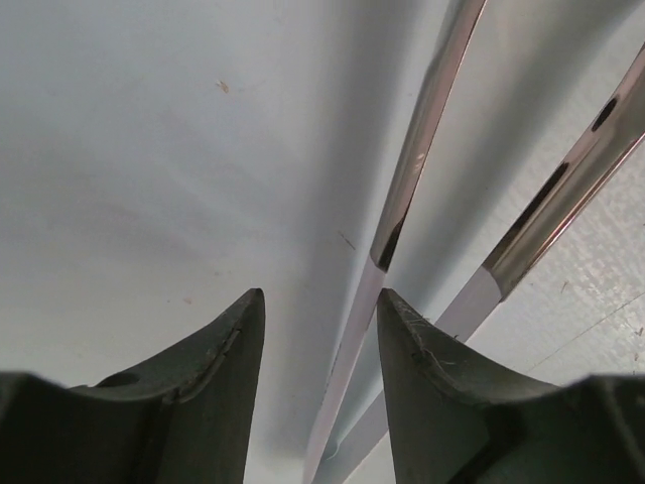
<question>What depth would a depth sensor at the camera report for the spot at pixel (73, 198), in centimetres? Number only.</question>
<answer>15.4</answer>
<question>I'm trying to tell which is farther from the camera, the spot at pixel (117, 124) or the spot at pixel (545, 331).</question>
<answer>spot at pixel (545, 331)</answer>
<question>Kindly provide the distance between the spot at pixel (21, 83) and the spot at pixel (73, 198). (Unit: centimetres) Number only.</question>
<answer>3.9</answer>
